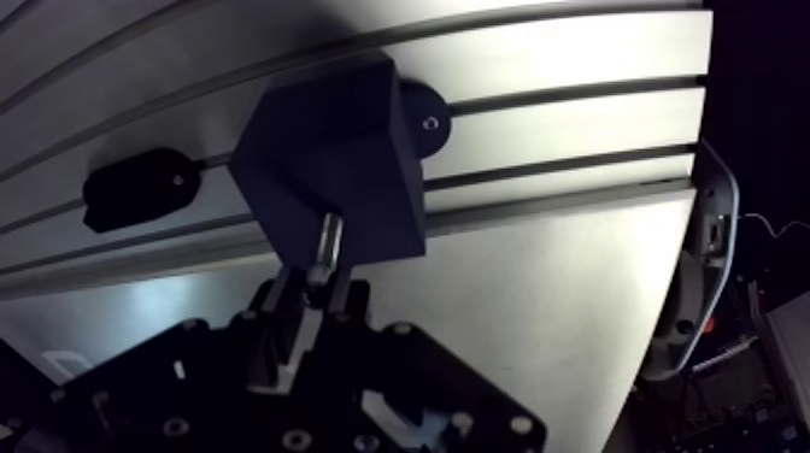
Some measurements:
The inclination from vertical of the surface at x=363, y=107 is 5 degrees.
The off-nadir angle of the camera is 40 degrees.
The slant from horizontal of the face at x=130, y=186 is 31 degrees.
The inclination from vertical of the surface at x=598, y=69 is 90 degrees.
